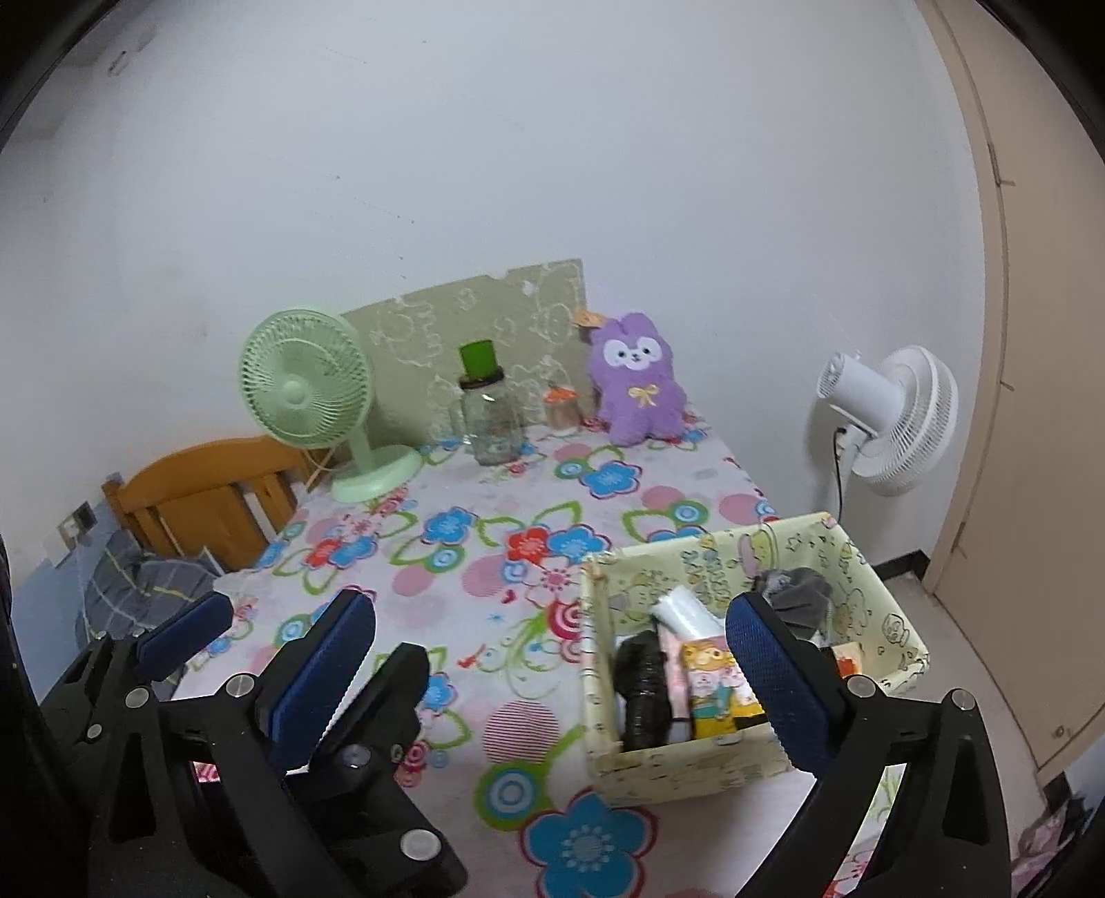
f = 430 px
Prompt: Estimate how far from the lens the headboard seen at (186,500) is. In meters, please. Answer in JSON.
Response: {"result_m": 0.814}

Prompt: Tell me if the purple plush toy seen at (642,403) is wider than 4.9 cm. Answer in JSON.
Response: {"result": true}

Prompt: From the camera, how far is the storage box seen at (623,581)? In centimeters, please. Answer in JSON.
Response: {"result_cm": 29.6}

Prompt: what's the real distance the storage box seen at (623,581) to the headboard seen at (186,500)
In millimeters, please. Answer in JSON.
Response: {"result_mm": 1131}

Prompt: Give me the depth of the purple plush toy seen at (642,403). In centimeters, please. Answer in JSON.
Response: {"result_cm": 61.4}

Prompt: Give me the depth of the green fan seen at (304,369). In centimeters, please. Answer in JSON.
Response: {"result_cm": 49.1}

